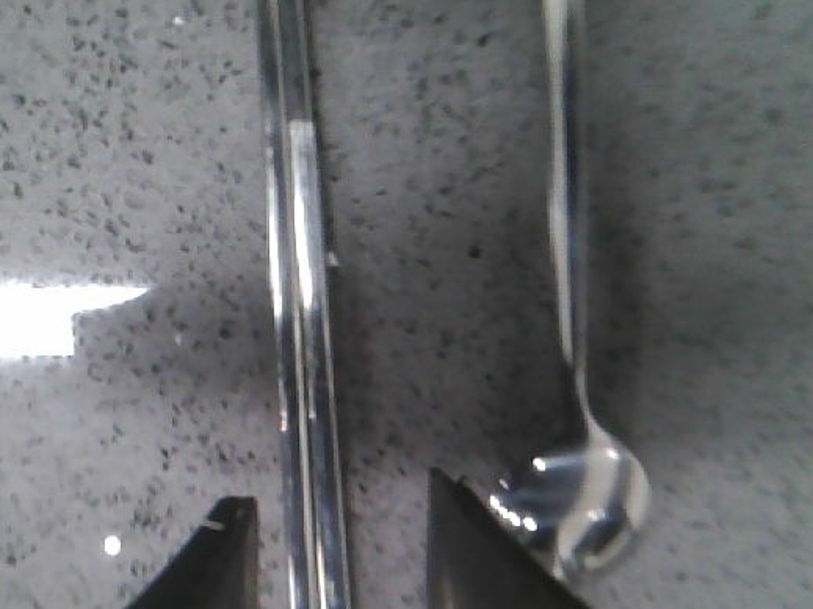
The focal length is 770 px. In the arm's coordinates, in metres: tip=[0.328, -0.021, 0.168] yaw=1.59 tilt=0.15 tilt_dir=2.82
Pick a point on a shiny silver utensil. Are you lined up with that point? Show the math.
Shiny silver utensil: pixel (298, 248)
Spot straight below the gripper: (338, 436)
Offset right in the picture ≈ -0.007 m
Offset up in the picture ≈ 0.040 m
Picture right, in the arm's axes = (cos(yaw), sin(yaw)) = (cos(1.59), sin(1.59)) = (-0.019, 1.000)
Picture up, in the arm's axes = (-sin(yaw), cos(yaw)) = (-1.000, -0.019)
Move = offset right × picture right + offset up × picture up = -0.007 × (-0.019, 1.000) + 0.040 × (-1.000, -0.019) = (-0.040, -0.008) m
Goal = tip + move = (0.328, -0.021) + (-0.040, -0.008) = (0.288, -0.029) m
Distance to move = √((-0.040)² + (-0.008)²) = 0.041 m
Lined up (within 0.02 m)? 0.041 ≥ 0.02, so no
